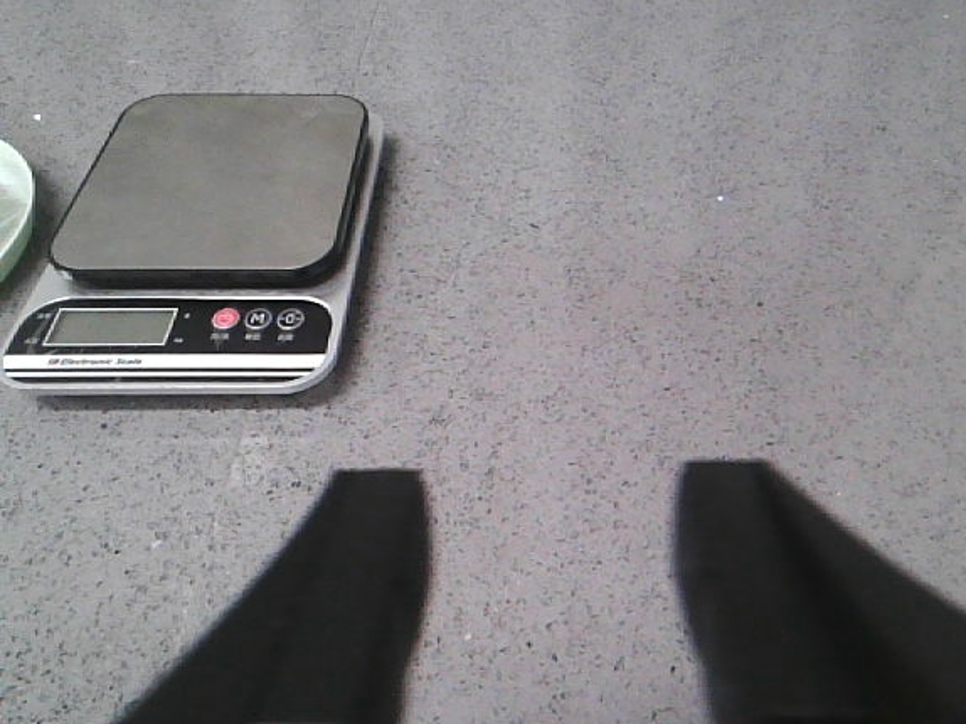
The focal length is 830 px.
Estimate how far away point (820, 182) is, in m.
0.48
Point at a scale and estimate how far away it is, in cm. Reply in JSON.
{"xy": [199, 276], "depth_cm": 38.5}
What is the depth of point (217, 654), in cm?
8.8
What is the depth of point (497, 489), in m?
0.34
